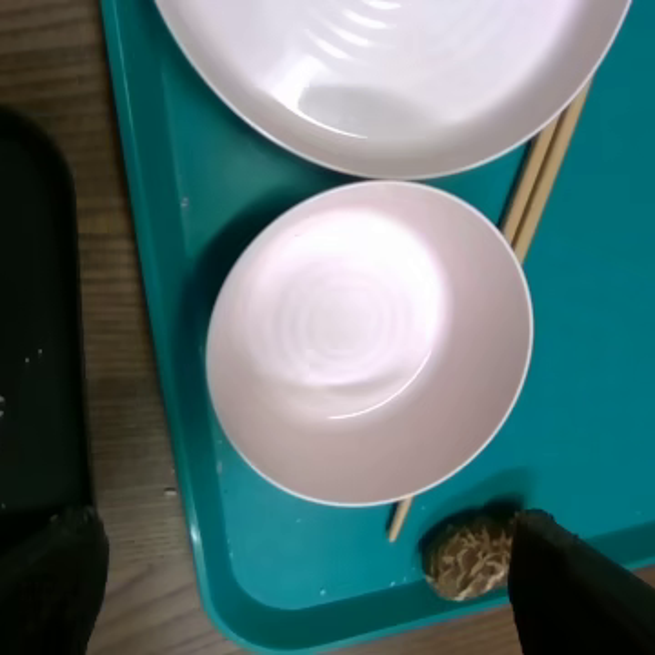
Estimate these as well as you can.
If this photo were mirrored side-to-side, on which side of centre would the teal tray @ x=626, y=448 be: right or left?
Left.

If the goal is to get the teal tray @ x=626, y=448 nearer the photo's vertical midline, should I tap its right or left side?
Right.

